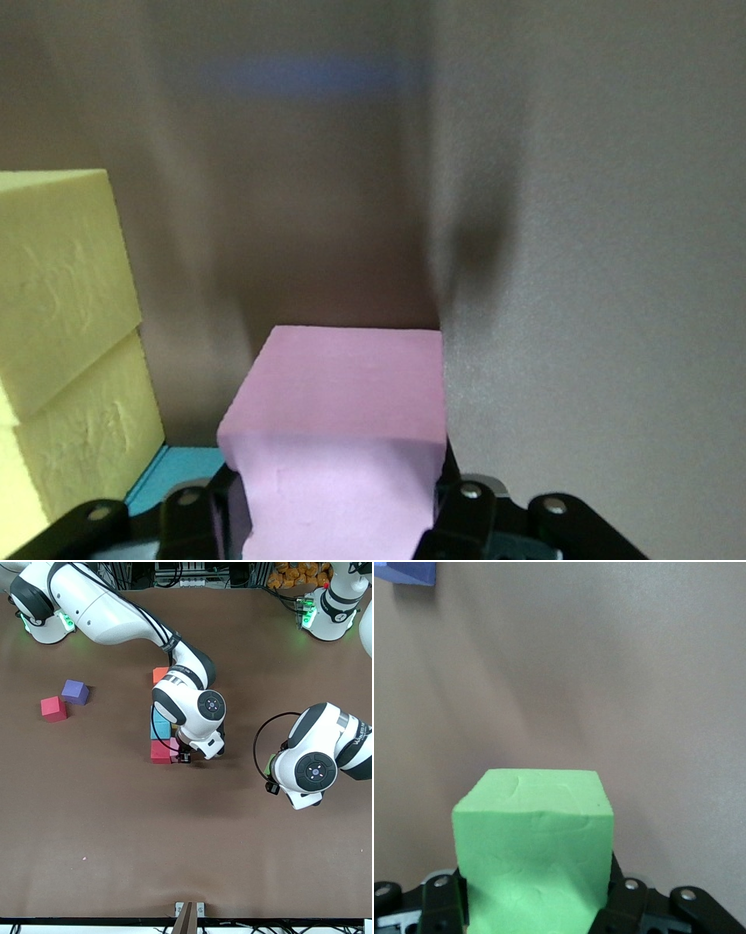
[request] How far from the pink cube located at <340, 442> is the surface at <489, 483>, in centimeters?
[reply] 4.3
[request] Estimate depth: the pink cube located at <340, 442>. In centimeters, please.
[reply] 11.6
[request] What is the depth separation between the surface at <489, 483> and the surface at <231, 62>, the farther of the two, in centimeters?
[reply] 2.0
